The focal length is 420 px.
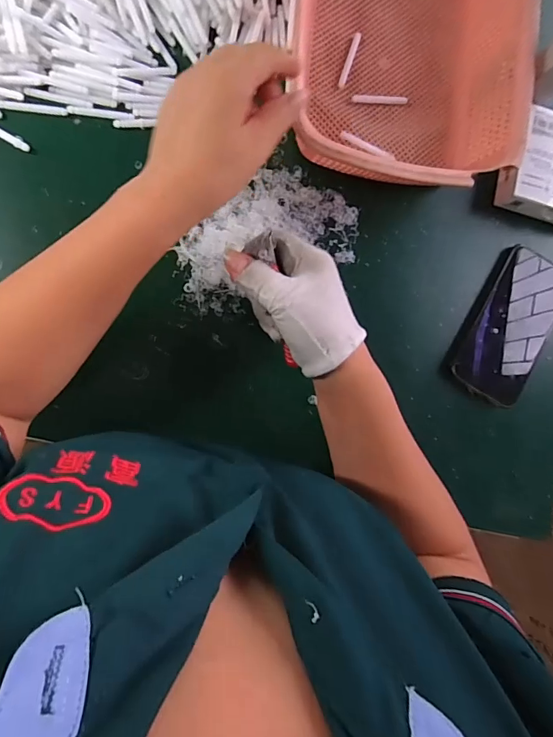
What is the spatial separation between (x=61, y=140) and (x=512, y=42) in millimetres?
420

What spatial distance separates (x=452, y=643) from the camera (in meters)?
0.23

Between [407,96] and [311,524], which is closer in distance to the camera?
[311,524]

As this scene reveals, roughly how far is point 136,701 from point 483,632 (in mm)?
186

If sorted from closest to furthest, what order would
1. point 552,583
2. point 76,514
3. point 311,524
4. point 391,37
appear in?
point 76,514 → point 311,524 → point 391,37 → point 552,583

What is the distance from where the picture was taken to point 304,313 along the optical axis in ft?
0.97

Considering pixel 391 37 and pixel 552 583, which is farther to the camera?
pixel 552 583

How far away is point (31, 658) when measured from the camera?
0.13 metres

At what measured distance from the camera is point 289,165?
1.330 feet

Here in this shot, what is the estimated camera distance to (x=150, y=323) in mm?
380

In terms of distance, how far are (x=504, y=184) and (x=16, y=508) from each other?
49.5cm

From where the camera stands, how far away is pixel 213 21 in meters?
0.37

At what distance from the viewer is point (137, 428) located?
1.255 feet

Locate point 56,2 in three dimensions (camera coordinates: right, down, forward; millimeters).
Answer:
(-190, -316, 334)

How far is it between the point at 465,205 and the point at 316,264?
0.23 metres

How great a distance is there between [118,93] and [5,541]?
0.37 metres

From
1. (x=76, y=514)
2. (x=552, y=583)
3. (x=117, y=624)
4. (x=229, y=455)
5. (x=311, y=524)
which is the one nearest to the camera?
(x=117, y=624)

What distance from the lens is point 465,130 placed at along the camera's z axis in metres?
0.42

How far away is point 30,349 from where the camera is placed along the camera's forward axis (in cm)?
25.8

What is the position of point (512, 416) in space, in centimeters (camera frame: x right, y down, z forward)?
(24.0, 4.6, 45.2)

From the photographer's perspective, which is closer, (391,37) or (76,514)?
(76,514)

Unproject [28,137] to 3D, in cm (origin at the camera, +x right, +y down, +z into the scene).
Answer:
(-22.1, -20.7, 35.2)

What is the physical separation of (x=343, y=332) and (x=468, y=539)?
8.31 inches
